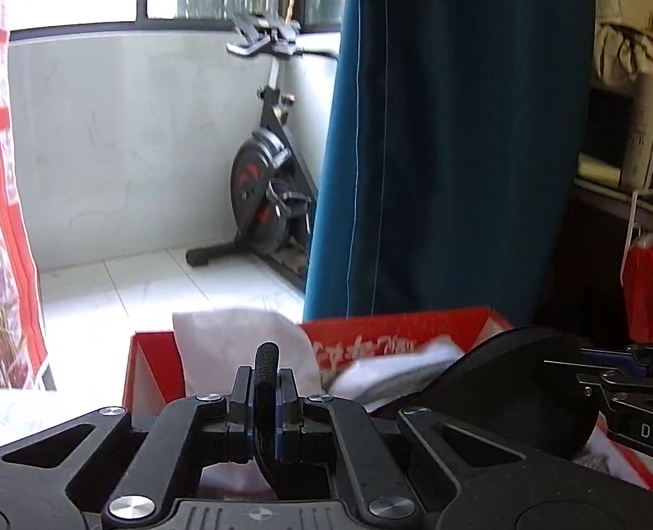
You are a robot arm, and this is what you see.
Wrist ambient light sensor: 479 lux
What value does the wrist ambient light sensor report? The wrist ambient light sensor reports 479 lux.
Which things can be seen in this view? In view are a black gripper, a red box, white fabric, a dark rounded object, a teal curtain, an exercise bike, windows and a shelf with items on it.
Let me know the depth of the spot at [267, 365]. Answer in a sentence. From the lens, the spot at [267, 365] is about 0.133 m away.
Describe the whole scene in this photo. A black gripper reaches over a red box with white fabric and a dark rounded object in it. Behind the box hangs a long teal curtain, with an exercise bike on a white tiled floor to its left. Items are stored on shelving at the right edge, and windows run along the top of the pale wall.
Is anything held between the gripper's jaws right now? The gripper doesn't appear to be holding anything.
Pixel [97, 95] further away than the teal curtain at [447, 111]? Yes.
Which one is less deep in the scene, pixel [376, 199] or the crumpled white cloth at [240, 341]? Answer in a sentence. Of pixel [376, 199] and the crumpled white cloth at [240, 341], the camera is closer to the crumpled white cloth at [240, 341].
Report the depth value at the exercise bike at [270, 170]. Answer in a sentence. The z-distance from the camera to the exercise bike at [270, 170] is 1.549 m.
